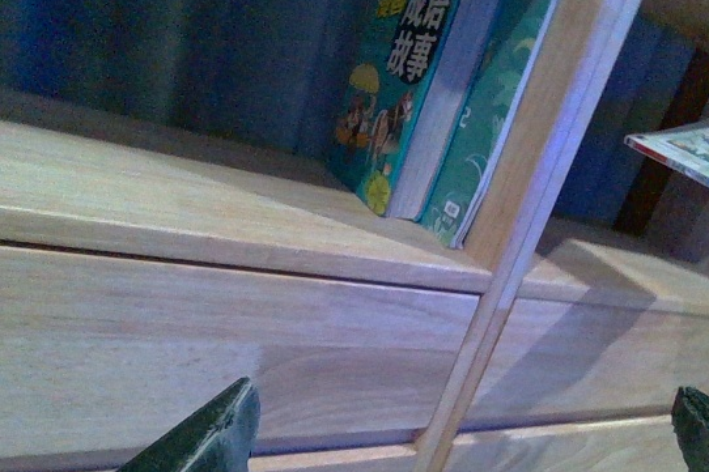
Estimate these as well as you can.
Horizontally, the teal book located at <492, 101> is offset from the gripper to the right.
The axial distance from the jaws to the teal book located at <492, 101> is 349 millimetres.
